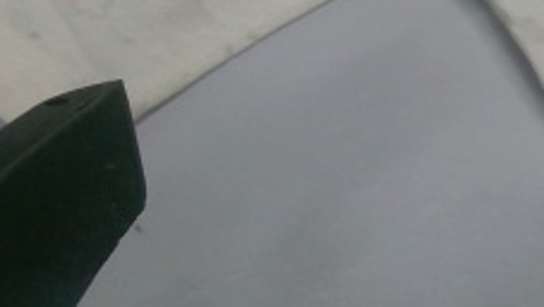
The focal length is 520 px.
the spot at 504,34 depth from viewpoint = 196 mm
the spot at 355,305 depth from viewpoint = 160 mm
line length the spot at 504,34 to the spot at 355,305 = 121 mm
the spot at 195,27–the spot at 85,22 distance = 36 mm
